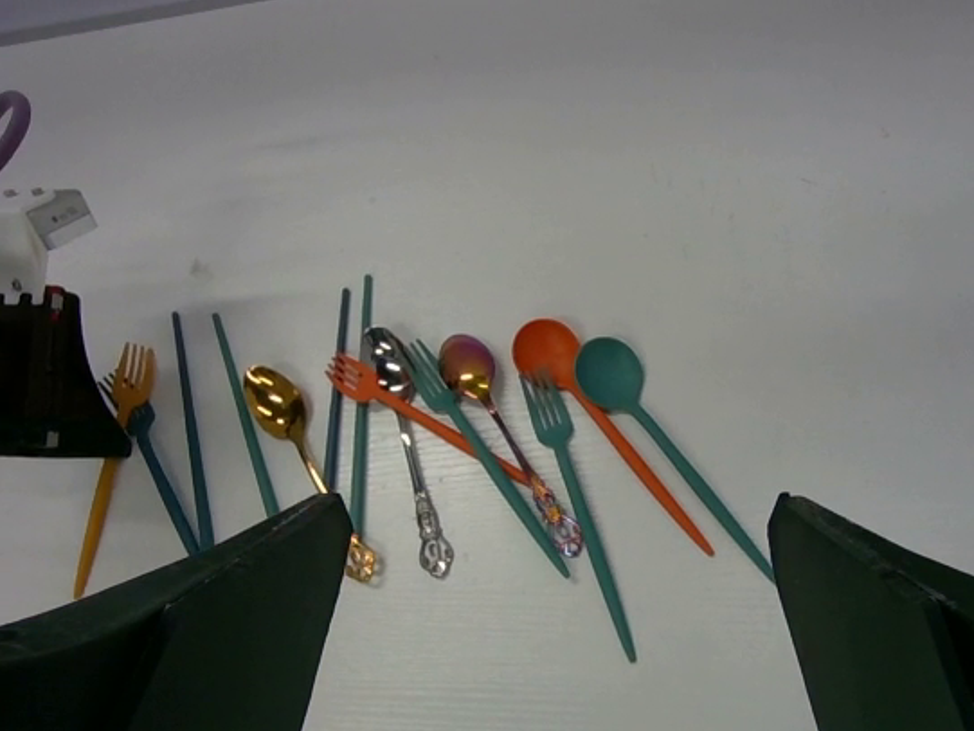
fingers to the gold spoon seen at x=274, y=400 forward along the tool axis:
22 cm
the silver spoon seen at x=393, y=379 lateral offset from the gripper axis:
Left by 10 cm
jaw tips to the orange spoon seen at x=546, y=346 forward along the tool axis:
23 cm
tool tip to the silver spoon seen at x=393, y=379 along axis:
23 cm
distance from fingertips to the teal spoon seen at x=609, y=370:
29 cm
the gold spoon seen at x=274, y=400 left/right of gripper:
Left
